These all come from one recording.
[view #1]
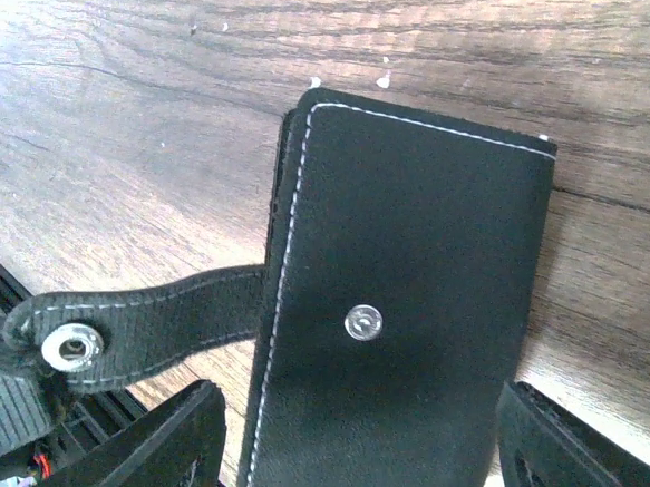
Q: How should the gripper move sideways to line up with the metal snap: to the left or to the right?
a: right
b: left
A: b
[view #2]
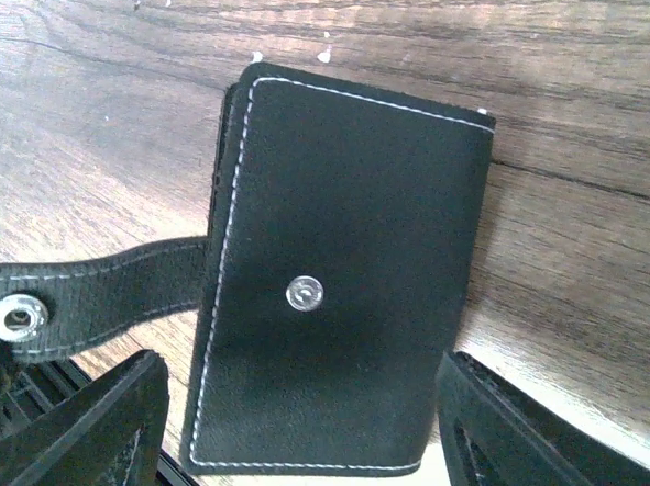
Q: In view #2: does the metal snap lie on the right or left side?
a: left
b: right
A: a
